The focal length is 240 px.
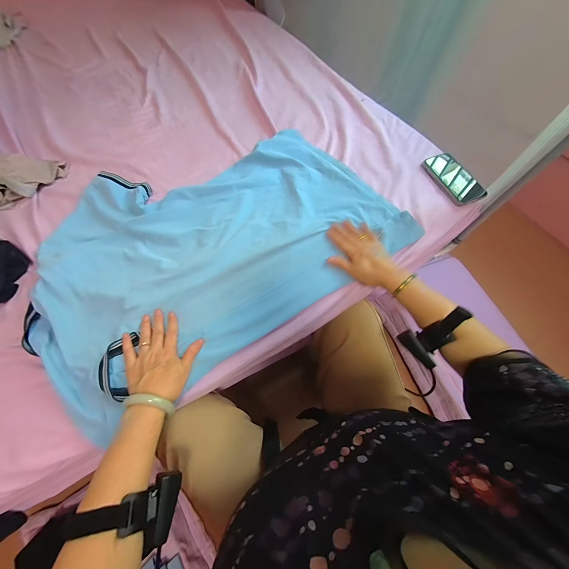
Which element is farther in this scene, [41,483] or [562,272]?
[562,272]

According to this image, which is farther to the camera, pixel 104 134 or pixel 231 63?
pixel 231 63

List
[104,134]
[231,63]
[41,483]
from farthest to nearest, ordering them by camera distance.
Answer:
[231,63]
[104,134]
[41,483]

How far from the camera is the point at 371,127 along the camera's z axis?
2.137 ft

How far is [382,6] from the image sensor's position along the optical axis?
37.11 inches

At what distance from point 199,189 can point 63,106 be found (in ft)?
1.869

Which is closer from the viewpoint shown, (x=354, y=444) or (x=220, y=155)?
(x=354, y=444)

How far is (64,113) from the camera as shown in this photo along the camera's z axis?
2.267 feet

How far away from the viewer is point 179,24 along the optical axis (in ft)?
2.939

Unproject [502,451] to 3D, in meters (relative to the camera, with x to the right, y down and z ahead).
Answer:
(0.180, 0.138, 0.199)

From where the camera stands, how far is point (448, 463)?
0.653ft

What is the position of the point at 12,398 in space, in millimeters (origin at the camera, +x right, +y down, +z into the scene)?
(-429, 180, 380)

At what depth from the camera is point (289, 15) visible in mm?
1087

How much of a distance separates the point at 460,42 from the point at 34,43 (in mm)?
1519

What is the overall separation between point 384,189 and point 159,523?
708mm

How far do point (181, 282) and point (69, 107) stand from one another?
0.712 meters

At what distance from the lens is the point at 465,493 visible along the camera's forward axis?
17.2cm

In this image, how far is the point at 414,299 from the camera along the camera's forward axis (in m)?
0.408

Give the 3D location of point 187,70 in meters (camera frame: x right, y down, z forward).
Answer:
(-0.313, -0.691, 0.777)

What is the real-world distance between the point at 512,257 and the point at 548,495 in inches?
55.82

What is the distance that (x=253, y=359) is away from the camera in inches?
17.39

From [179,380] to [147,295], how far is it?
6.97 inches

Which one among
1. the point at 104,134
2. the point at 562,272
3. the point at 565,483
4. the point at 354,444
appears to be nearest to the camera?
the point at 565,483
